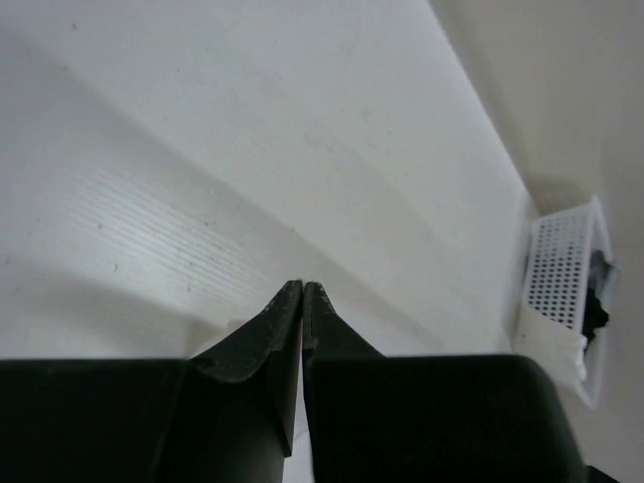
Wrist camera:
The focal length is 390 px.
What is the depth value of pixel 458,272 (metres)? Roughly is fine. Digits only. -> 0.54
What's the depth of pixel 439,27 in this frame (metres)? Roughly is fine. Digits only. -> 0.51
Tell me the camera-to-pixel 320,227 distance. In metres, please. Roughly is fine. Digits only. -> 0.35
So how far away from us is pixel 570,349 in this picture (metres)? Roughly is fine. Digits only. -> 0.59
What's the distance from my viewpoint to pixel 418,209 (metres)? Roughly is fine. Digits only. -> 0.47
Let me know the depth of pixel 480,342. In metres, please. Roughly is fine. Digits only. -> 0.60
